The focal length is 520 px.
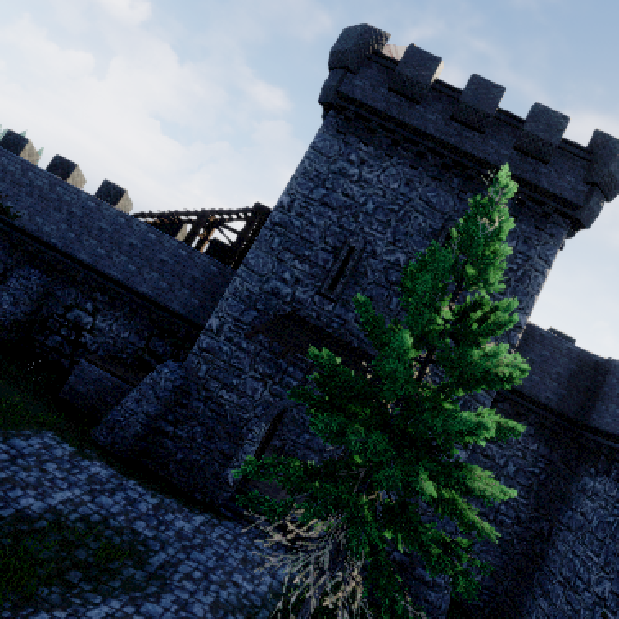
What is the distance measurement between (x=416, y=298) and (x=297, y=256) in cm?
984

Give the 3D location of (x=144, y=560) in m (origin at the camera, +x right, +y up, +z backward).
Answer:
(-3.62, -5.58, -13.54)

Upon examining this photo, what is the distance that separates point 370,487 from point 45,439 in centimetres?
1055

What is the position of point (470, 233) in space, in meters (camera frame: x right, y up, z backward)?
(3.15, 1.50, -9.76)

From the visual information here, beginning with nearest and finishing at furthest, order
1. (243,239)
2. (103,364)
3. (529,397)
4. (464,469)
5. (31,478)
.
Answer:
(464,469) → (31,478) → (529,397) → (103,364) → (243,239)

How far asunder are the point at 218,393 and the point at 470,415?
11.8 metres

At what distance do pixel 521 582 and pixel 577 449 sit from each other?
5.00m

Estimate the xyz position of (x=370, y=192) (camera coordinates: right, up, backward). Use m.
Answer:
(2.26, 4.30, -18.49)

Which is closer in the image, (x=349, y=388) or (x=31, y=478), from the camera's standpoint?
(x=349, y=388)

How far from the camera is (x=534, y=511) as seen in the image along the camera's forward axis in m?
19.7

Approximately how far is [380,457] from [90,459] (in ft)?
35.1

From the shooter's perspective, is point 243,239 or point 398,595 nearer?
point 398,595

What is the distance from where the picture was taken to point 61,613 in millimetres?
10575

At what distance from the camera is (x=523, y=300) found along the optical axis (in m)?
17.5

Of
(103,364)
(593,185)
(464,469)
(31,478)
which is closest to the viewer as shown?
(464,469)

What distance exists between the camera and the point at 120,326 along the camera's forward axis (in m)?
23.1

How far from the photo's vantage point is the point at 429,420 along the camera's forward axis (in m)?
8.96

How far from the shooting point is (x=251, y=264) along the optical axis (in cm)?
1885

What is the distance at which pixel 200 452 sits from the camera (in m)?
18.3

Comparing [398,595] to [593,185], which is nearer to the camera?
[398,595]

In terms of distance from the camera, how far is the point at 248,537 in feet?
55.8

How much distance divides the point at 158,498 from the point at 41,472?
3.17 metres

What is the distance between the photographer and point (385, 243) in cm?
1828
